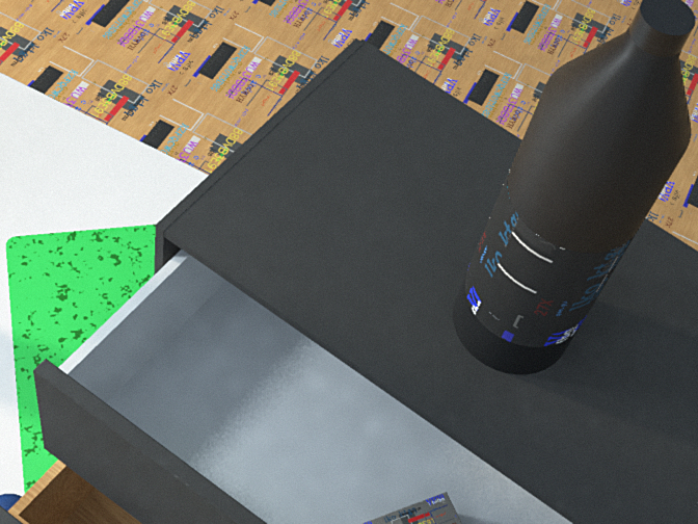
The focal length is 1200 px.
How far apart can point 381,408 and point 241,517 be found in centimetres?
22.4

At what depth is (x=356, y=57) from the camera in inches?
39.02

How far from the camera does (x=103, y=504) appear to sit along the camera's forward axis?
102.7cm

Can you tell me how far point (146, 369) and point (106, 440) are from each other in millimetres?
148

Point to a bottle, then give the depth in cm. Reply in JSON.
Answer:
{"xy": [578, 192], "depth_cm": 67.5}

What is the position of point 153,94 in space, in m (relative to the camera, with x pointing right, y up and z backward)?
(-0.342, 0.293, -2.100)

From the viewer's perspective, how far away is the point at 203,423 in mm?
934

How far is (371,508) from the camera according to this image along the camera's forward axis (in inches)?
36.02

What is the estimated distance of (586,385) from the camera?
848 millimetres

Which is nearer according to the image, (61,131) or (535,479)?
(535,479)

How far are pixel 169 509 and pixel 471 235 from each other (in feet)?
0.98

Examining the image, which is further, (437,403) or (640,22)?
(437,403)

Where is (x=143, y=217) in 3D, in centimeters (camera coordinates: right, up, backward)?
(-20.6, 4.4, -121.0)

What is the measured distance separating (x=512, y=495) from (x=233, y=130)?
49.56 inches

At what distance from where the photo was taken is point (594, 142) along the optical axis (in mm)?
649

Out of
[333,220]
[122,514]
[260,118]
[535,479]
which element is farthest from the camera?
[260,118]

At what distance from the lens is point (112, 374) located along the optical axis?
90.8 cm

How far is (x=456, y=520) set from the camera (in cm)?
88.3
